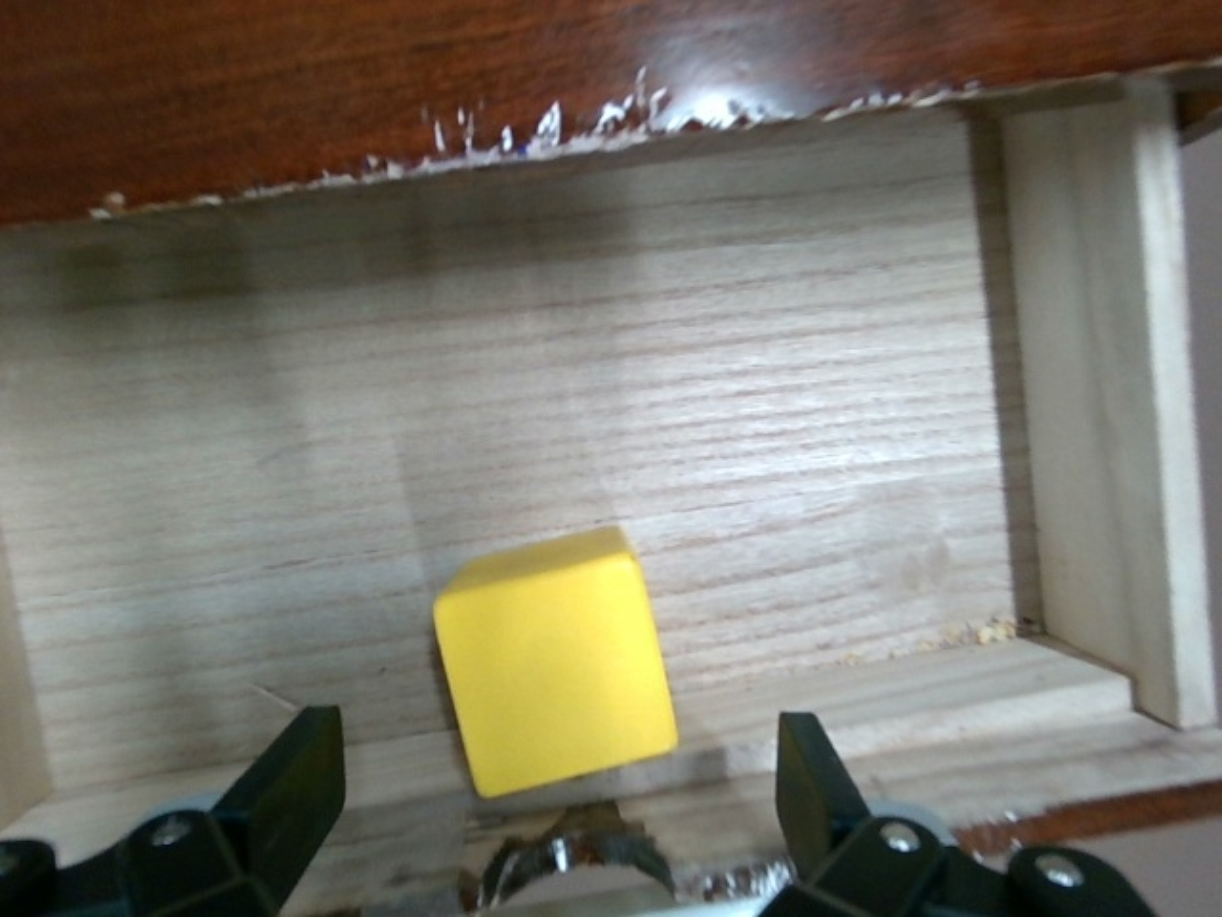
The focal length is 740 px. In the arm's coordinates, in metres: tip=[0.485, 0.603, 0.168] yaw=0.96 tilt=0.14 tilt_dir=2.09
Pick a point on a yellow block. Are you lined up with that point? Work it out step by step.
Yellow block: pixel (545, 625)
Going straight down, the gripper lands at: (567, 719)
Error right in the picture ≈ -0.005 m
Error up in the picture ≈ 0.022 m
Picture right, in the arm's axes = (cos(yaw), sin(yaw)) = (cos(0.96), sin(0.96)) = (0.574, 0.819)
Picture up, in the arm's axes = (-sin(yaw), cos(yaw)) = (-0.819, 0.574)
Move = error right * picture right + error up * picture up = -0.005 * (0.574, 0.819) + 0.022 * (-0.819, 0.574) = (-0.021, 0.009) m
Goal = tip + move = (0.485, 0.603) + (-0.021, 0.009) = (0.464, 0.612) m
Distance to move = sqrt((-0.021)^2 + 0.009^2) = 0.023 m
Lined up (within 0.02 m)? 0.023 >= 0.02, so no
